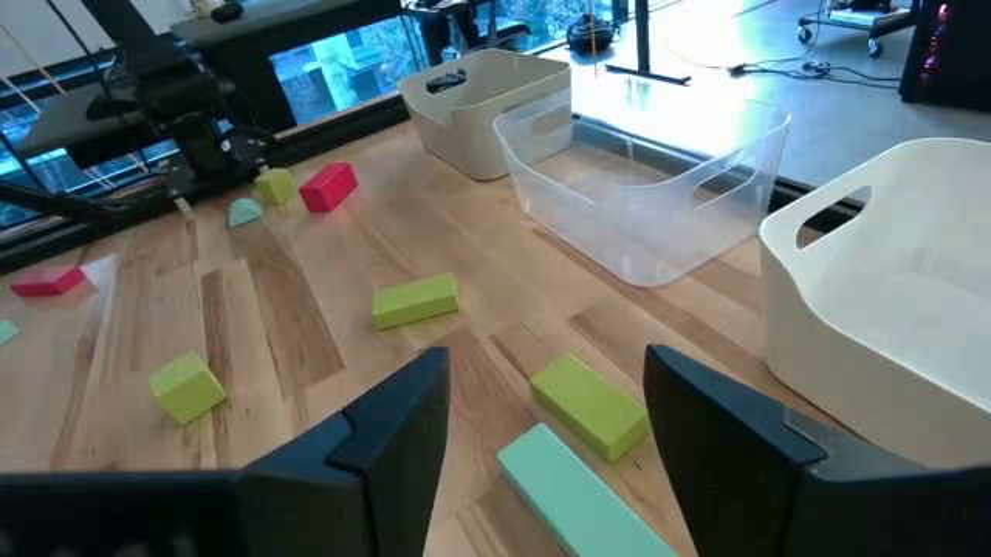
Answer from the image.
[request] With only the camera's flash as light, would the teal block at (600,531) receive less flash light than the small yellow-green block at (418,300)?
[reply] No.
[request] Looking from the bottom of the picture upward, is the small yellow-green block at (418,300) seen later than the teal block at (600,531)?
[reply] Yes.
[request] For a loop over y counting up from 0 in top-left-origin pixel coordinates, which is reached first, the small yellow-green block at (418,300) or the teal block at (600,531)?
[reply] The small yellow-green block.
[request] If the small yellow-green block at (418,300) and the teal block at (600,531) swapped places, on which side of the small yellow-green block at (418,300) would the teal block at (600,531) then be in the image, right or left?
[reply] Left.
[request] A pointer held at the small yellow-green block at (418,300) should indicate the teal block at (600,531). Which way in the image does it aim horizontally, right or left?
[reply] Right.
